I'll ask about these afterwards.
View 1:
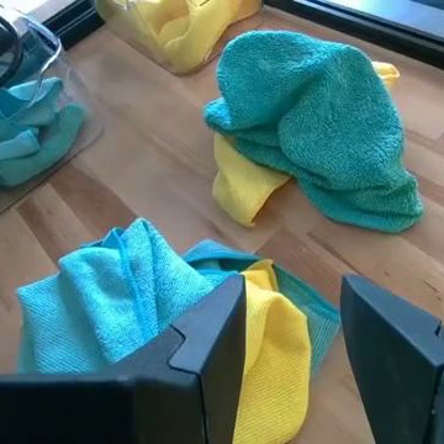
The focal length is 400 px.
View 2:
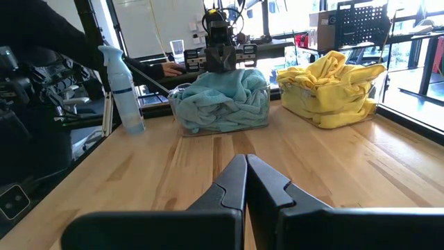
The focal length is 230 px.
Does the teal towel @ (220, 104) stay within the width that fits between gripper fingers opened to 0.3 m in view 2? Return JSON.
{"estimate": true}
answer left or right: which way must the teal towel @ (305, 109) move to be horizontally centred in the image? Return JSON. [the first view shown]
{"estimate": "left"}
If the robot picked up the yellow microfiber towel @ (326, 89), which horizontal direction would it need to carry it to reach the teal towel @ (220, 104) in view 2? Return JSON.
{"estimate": "left"}
